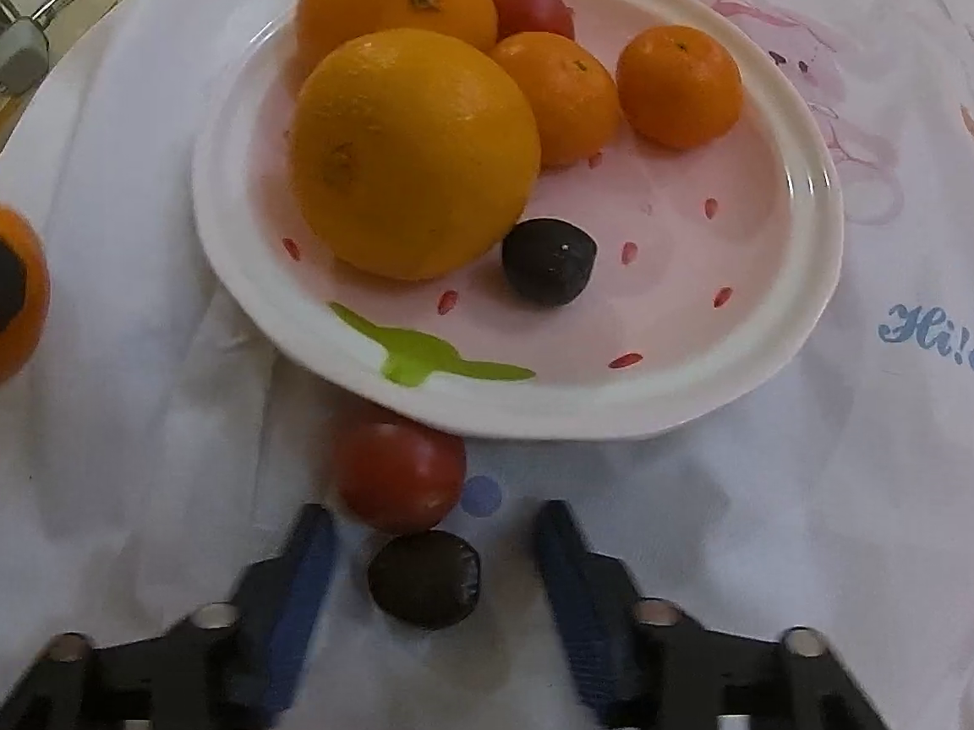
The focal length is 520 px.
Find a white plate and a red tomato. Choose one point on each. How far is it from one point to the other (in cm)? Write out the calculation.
White plate: at (716, 274), depth ≈ 13.4 cm
Red tomato: at (396, 472), depth ≈ 10.5 cm
Difference across the image ≈ 10.3 cm
Depth difference = 13.4 - 10.5 = 2.9 cm
Total distance = sqrt(difference across the image^2 + depth difference^2) = sqrt(10.3^2 + 2.9^2) = 10.7 cm
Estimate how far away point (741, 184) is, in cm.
14.1
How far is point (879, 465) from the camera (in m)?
0.106
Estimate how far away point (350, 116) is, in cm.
10.0
